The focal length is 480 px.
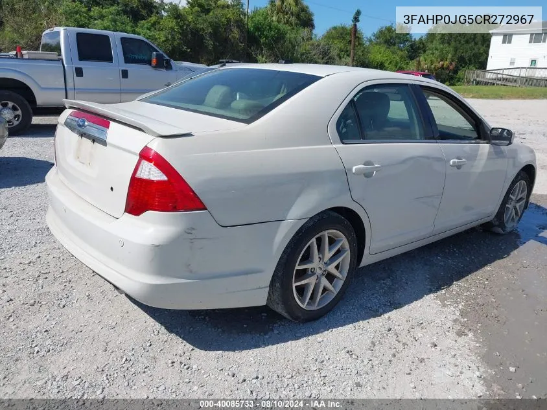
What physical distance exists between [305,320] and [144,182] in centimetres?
142

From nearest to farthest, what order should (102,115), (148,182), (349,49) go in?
(148,182) → (102,115) → (349,49)

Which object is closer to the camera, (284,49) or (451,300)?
(451,300)

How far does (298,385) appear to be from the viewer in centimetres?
263

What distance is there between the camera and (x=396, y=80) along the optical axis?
376 cm

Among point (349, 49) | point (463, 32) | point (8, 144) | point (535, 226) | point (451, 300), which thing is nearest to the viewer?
point (451, 300)

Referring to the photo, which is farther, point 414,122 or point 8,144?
point 8,144

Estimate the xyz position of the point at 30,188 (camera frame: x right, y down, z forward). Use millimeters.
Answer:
(-2872, -199, 5643)

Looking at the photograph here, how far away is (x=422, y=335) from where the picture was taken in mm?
3185

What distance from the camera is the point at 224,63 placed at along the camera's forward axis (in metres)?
4.62

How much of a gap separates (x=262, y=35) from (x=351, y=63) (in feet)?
21.9

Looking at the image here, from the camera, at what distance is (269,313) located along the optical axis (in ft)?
10.8

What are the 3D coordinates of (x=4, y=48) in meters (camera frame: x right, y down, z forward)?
(-10.88, -6.34, 19.32)

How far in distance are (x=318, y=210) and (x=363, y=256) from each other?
0.74 m

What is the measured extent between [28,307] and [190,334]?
1.11 meters

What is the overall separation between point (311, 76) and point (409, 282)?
1.86m

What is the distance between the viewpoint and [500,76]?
43.5 meters

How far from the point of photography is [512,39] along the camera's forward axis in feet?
178

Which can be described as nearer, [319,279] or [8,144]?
[319,279]

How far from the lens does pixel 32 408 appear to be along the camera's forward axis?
233 cm

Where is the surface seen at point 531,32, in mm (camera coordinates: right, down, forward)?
(28187, -18815, 52137)

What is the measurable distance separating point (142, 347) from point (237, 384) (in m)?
0.65

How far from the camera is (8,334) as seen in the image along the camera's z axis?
9.38 feet
